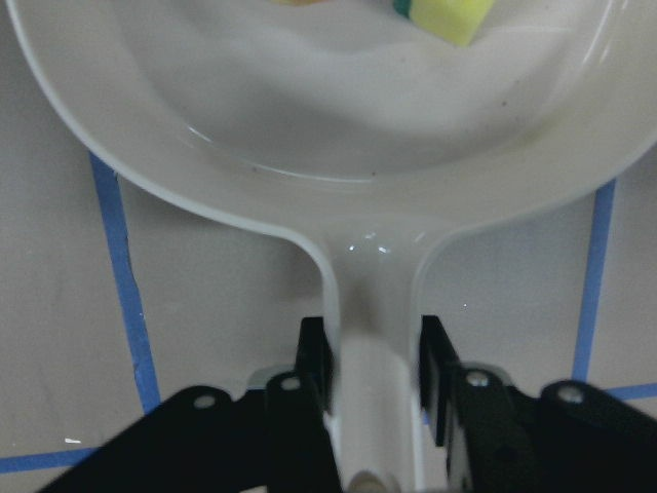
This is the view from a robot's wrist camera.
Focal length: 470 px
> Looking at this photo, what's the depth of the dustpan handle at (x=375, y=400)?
5.4 in.
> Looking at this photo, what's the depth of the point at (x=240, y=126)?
7.5 in.
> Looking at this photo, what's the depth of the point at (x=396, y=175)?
7.6 in.
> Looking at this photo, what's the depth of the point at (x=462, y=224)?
5.9 in.
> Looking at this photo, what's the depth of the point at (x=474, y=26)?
6.8 in.
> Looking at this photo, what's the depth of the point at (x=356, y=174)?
7.7 in.
